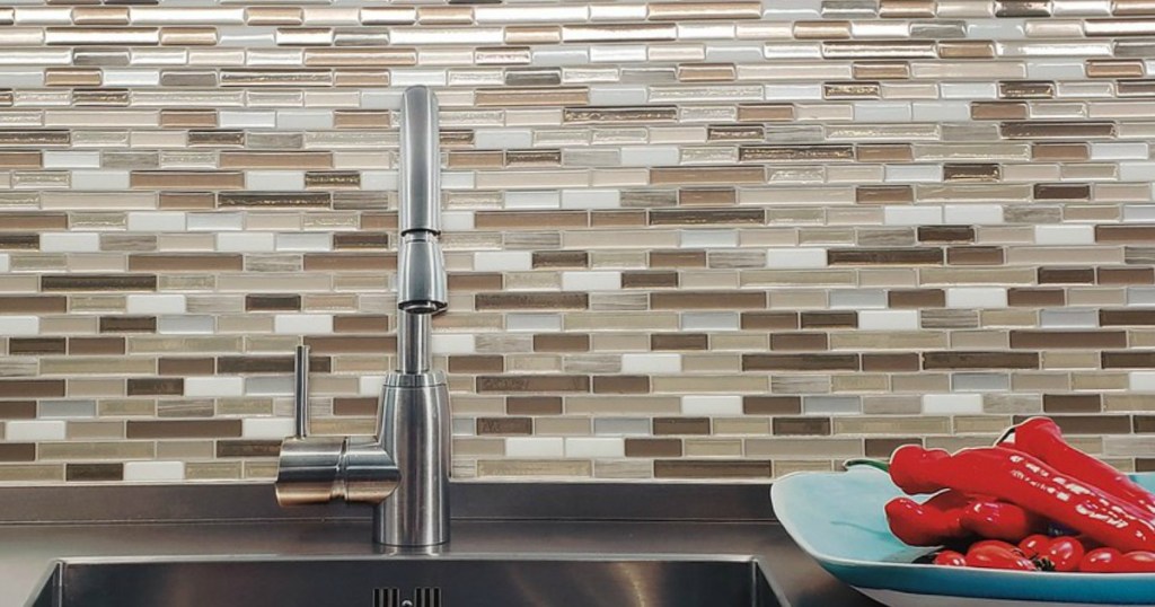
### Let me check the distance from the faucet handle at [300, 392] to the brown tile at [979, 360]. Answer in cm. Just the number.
53.1

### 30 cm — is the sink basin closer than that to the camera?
No

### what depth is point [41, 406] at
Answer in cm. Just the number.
87.1

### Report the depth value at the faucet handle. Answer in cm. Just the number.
82.1

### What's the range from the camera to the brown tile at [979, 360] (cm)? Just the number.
88.0

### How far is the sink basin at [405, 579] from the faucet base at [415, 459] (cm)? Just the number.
8.4

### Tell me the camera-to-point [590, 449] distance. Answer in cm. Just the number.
87.7

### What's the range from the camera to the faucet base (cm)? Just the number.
79.5

